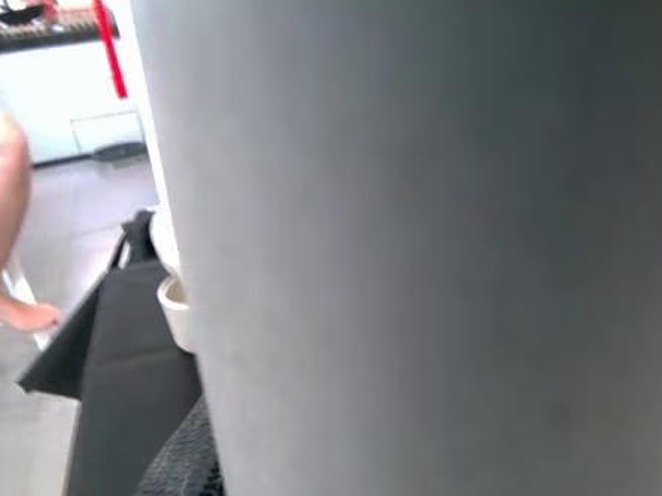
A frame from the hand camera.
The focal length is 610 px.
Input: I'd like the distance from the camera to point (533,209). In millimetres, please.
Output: 42 millimetres
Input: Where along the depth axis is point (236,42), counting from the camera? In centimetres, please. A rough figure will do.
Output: 4 centimetres
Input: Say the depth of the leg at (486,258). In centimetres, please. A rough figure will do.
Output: 4 centimetres
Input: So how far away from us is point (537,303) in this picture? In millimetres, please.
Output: 45 millimetres
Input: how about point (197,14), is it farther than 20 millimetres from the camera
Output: yes
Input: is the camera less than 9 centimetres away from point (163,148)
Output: yes
